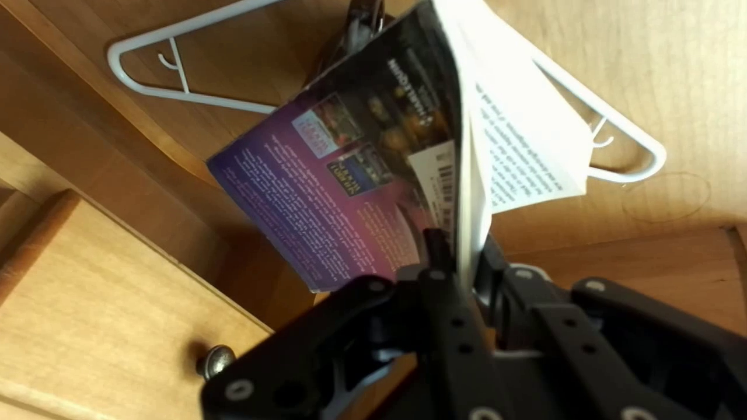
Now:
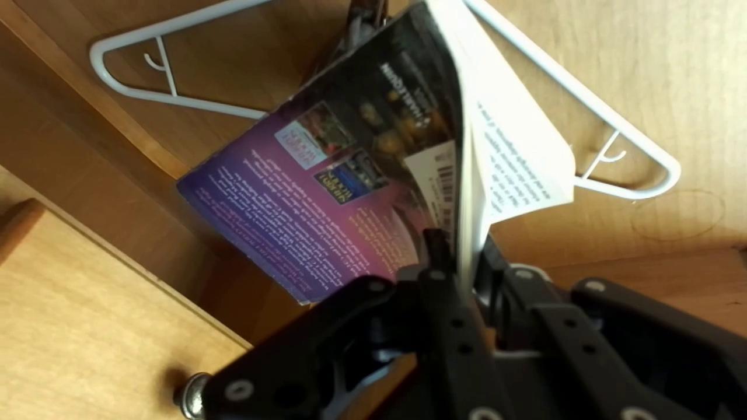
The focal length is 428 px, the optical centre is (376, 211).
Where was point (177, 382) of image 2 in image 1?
[198, 353]
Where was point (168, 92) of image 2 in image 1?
[181, 89]
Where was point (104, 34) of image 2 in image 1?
[120, 36]
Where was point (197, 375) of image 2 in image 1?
[217, 347]
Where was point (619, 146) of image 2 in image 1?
[607, 132]
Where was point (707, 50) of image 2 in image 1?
[685, 40]
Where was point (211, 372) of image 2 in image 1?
[229, 346]
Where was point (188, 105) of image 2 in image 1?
[200, 102]
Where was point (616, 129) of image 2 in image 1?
[603, 116]
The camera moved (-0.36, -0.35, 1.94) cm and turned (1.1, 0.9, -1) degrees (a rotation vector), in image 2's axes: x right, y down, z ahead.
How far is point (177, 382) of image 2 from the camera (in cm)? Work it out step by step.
Same point in image 1: (198, 353)
Lens distortion: small
With the camera's turn undone = (198, 353) rotated by (-1.1, -0.9, 1) degrees = (186, 360)
Shift in y = 360 − 382 = -22 px
Pixels from centre = 360 − 211 = 149 px
Depth = (focal length × move down − pixels from centre × move ahead) / shift = (428 × (-0.35) − 149 × 1.94) / (-22) = (-149.8 − 289.06) / (-22) = -438.86 / (-22) = 19.9 cm
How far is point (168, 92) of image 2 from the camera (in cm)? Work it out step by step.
Same point in image 1: (181, 89)
Lens distortion: small
With the camera's turn undone = (181, 89) rotated by (-1.1, -0.9, 1) degrees = (176, 94)
Shift in x = 176 − 168 = 8 px, too small to triangulate
Estimated depth ≈ 31.9 cm
